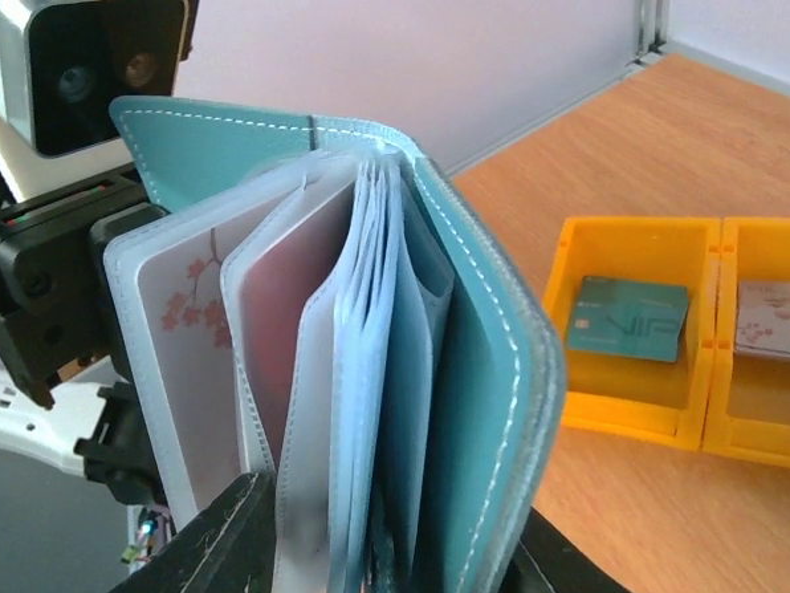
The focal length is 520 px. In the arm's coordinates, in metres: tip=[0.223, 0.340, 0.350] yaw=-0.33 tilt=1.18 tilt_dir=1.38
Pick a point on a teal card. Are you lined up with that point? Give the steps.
Teal card: at (632, 319)
Where the gripper would land if lowered vertically: (369, 499)
Error right in the picture ≈ 0.135 m
Error up in the picture ≈ 0.252 m
Picture right, in the arm's axes = (cos(yaw), sin(yaw)) = (cos(-0.33), sin(-0.33)) = (0.946, -0.324)
Picture up, in the arm's axes = (-sin(yaw), cos(yaw)) = (0.324, 0.946)
Move = error right × picture right + error up × picture up = 0.135 × (0.946, -0.324) + 0.252 × (0.324, 0.946) = (0.209, 0.195) m
New position = tip + move = (0.223, 0.340) + (0.209, 0.195) = (0.432, 0.535) m
Distance to move = √(0.209² + 0.195²) = 0.286 m
Lined up (within 0.02 m)? 0.286 ≥ 0.02, so no
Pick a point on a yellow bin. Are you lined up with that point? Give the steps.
Yellow bin: at (622, 246)
Where the gripper would land if lowered vertically: (369, 499)
Error right in the picture ≈ 0.141 m
Error up in the picture ≈ 0.305 m
Picture right, in the arm's axes = (cos(yaw), sin(yaw)) = (cos(-0.33), sin(-0.33)) = (0.946, -0.324)
Picture up, in the arm's axes = (-sin(yaw), cos(yaw)) = (0.324, 0.946)
Move = error right × picture right + error up × picture up = 0.141 × (0.946, -0.324) + 0.305 × (0.324, 0.946) = (0.232, 0.243) m
New position = tip + move = (0.223, 0.340) + (0.232, 0.243) = (0.455, 0.583) m
Distance to move = √(0.232² + 0.243²) = 0.336 m
Lined up (within 0.02 m)? 0.336 ≥ 0.02, so no
